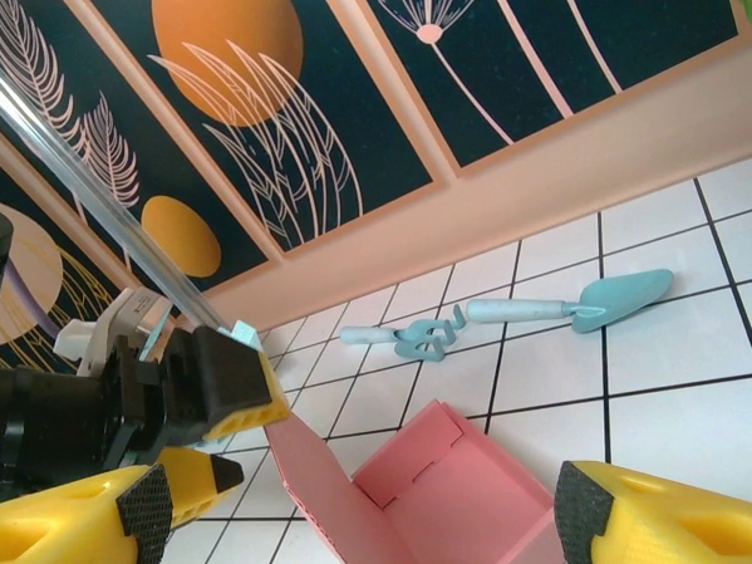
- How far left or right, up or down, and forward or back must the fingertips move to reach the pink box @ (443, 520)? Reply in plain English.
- About 7.1 cm to the right, 25.0 cm down and 20.4 cm forward.
